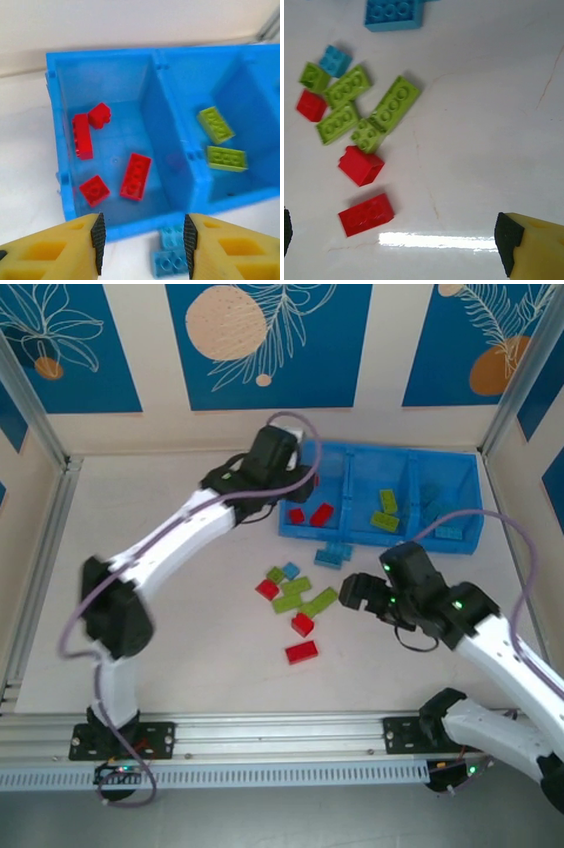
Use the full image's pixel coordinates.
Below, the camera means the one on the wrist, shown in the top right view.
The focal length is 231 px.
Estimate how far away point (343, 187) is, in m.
0.310
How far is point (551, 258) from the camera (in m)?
0.063
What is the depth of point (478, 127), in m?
0.235
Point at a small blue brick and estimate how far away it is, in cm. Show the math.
Location: (335, 59)
Edges: (323, 55), (347, 69)
Size in the image = √((347 - 323)² + (69 - 55)²) = 28 px
True size ≈ 3.5 cm
Depth = focal length × true size / size in the image = 231 × 3.5 / 28 = 28.9 cm
